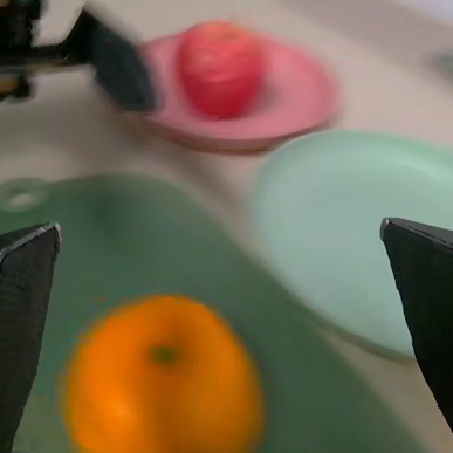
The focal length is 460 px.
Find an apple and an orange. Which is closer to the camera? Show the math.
Apple: at (220, 67), depth ≈ 36.3 cm
Orange: at (163, 390), depth ≈ 16.0 cm
Depths: 16.0 < 36.3
Closer to the camera: orange
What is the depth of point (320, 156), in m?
0.348
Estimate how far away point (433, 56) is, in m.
0.518
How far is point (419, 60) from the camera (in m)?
0.511
